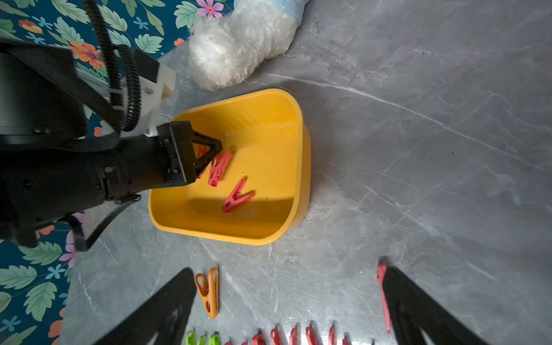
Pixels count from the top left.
Q1. Looking at the frame, which way is the loose red clothespin at pixel (236,197) from the orange clothespin at pixel (209,291), up or down?
A1. up

Q2. If a person nudged the loose red clothespin at pixel (236,197) into line with the gripper, toward which side of the image would they nudge it?
A2. right

Q3. Does a forward move of 5 centimetres leave the gripper's fingertips short of the orange clothespin at pixel (209,291)?
A3. yep

Q4. Quick check: is the end effector to the right of the orange clothespin at pixel (209,291)?
A4. yep

